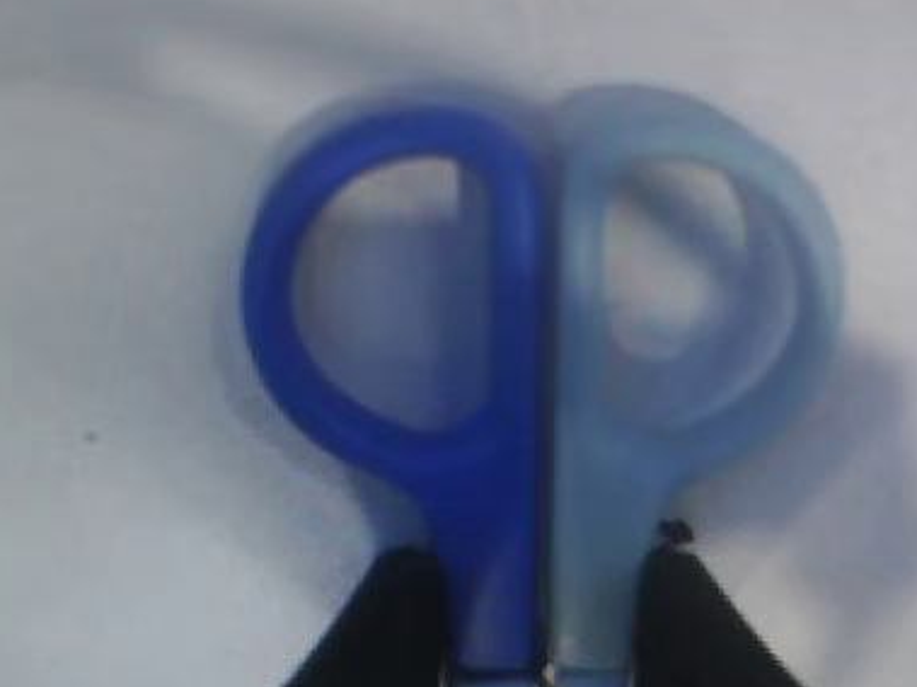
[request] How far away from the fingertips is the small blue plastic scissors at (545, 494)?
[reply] 1.8 cm
